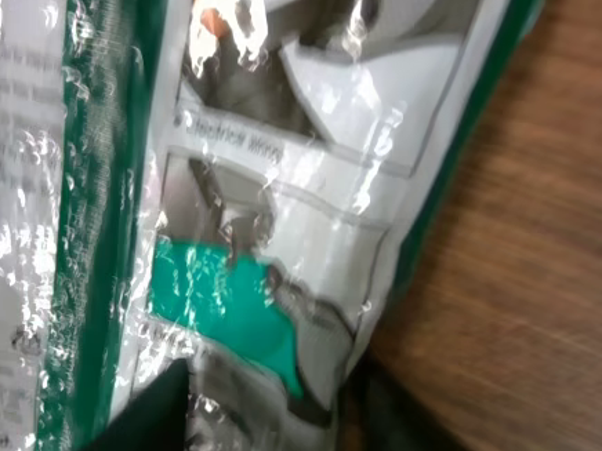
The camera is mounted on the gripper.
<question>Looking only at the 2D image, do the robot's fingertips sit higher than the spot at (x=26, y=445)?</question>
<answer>yes</answer>
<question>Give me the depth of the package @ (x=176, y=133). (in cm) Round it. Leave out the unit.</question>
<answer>8</answer>
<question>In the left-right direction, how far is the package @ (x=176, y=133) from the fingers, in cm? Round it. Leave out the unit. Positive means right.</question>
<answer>-2</answer>
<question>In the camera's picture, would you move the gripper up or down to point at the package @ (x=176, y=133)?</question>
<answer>up</answer>
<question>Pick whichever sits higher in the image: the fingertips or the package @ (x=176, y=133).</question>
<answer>the package @ (x=176, y=133)</answer>
